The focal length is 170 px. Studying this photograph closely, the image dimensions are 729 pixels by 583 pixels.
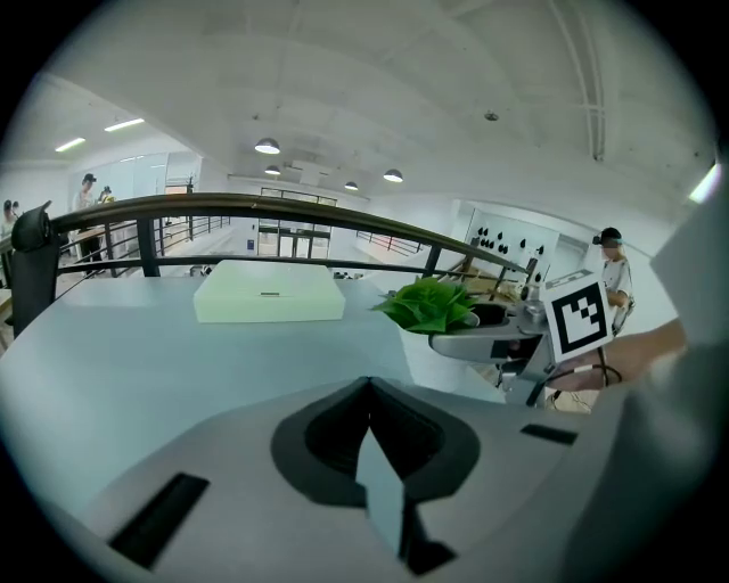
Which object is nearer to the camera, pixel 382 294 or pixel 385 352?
pixel 385 352

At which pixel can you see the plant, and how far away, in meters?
[433, 305], 0.187 meters

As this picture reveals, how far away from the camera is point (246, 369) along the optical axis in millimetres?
225

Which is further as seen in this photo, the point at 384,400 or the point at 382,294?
the point at 382,294

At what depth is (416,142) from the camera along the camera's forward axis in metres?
3.544

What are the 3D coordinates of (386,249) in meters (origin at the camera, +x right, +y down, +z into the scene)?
(0.786, -1.550, 6.083)

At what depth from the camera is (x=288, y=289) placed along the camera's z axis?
35.9 centimetres

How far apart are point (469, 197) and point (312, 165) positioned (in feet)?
16.825

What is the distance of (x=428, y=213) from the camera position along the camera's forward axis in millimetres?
4726

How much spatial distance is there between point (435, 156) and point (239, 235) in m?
7.527

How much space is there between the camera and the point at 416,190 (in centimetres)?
462.1

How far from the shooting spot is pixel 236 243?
5975mm

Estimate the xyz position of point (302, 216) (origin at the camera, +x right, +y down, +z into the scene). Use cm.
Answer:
(-23.4, -28.4, 59.1)

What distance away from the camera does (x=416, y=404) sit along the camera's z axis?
74mm

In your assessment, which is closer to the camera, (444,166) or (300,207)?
(300,207)

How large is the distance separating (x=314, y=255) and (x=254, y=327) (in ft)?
26.620

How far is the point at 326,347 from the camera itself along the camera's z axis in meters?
0.315

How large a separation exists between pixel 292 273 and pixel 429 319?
0.389m
